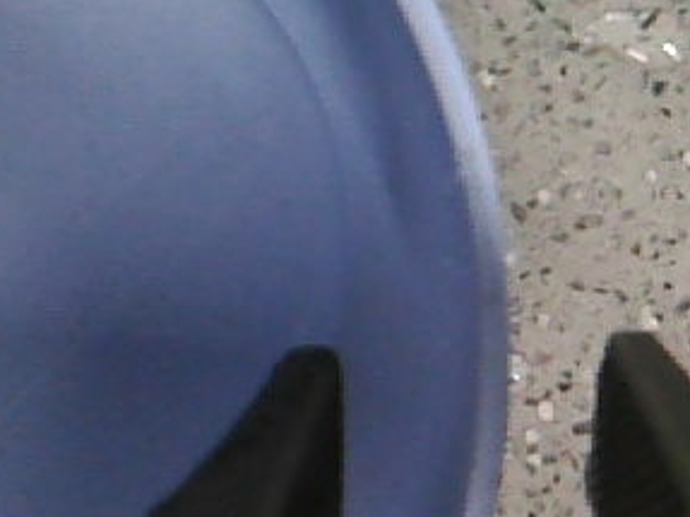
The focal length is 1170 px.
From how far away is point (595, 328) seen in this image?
185mm

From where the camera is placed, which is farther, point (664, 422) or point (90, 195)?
point (90, 195)

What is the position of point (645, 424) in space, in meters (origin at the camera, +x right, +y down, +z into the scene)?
(0.024, 0.013, 0.095)

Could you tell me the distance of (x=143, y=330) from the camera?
0.602 ft

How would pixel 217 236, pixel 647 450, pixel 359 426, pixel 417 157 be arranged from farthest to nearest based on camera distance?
pixel 217 236 → pixel 359 426 → pixel 417 157 → pixel 647 450

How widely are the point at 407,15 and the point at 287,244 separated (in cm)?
7.3

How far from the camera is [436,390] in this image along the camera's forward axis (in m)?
0.132

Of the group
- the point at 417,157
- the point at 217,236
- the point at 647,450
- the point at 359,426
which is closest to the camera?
the point at 647,450

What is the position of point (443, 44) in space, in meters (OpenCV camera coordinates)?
(0.009, -0.020, 0.107)

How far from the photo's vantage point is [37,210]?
7.18 inches

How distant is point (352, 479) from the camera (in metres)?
0.153

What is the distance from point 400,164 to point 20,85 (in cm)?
6.6

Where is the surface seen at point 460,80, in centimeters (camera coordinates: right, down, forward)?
(1.1, -1.6, 10.8)

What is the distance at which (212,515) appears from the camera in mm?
87

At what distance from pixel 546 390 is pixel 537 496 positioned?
1.7cm

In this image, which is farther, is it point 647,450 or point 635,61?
point 635,61

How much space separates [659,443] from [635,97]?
0.097 m

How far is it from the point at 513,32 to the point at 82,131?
0.217 ft

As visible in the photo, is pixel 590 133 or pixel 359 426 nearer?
pixel 359 426

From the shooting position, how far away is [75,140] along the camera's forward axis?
0.588ft

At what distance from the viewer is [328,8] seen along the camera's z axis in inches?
5.80

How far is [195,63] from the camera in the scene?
173 millimetres

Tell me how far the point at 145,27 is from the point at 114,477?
0.220 ft
